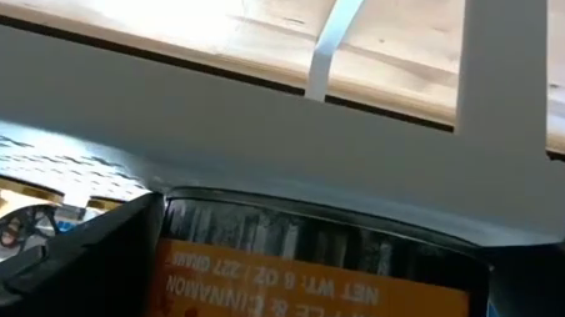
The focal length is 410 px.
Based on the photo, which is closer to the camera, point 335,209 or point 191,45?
point 335,209

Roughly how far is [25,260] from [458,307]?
0.251 ft

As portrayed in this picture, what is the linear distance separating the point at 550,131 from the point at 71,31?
44.6cm

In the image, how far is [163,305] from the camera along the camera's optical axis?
0.074 meters

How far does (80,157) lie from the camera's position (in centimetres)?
7.9

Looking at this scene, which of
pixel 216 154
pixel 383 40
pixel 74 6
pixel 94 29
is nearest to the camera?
pixel 216 154

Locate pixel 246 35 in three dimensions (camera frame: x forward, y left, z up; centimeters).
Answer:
(31.0, 2.7, 9.5)

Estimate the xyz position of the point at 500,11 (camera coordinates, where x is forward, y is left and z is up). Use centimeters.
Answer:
(7.8, -4.3, 2.9)

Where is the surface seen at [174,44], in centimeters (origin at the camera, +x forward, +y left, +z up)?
(34.9, 9.4, 10.0)

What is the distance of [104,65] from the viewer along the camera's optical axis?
63 millimetres

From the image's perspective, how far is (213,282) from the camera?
0.070 m

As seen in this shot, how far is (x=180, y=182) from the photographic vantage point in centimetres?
8.1

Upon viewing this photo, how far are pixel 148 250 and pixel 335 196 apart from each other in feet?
0.163

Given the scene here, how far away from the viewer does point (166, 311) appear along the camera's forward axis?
72 millimetres

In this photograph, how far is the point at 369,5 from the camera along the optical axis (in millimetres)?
246

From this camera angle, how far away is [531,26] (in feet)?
0.254

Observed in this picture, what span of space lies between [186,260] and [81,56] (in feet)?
0.127

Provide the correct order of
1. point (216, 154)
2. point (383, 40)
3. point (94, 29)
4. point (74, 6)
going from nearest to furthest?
point (216, 154) → point (383, 40) → point (74, 6) → point (94, 29)

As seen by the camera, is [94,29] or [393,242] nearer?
[393,242]

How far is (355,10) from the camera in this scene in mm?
254

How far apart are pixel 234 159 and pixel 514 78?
0.178 feet

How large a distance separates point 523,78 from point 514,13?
14 millimetres
